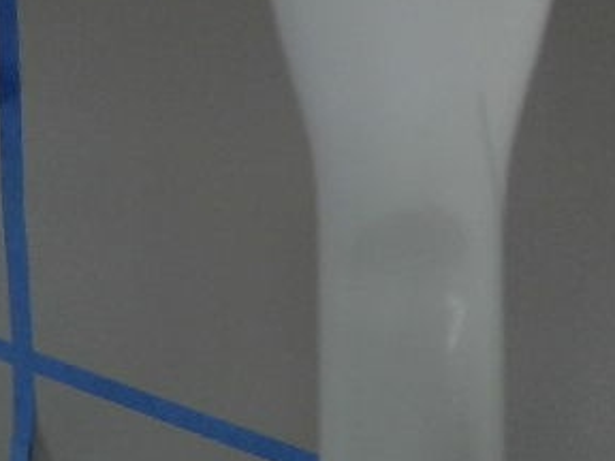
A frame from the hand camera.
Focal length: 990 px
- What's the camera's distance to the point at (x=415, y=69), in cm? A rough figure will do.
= 15
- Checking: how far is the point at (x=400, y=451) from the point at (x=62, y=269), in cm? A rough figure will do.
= 24
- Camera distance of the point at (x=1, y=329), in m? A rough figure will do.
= 0.39
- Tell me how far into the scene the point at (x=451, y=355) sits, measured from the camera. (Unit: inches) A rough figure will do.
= 6
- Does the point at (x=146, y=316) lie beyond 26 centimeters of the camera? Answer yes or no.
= Yes.
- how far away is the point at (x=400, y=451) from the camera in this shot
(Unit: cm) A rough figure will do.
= 14
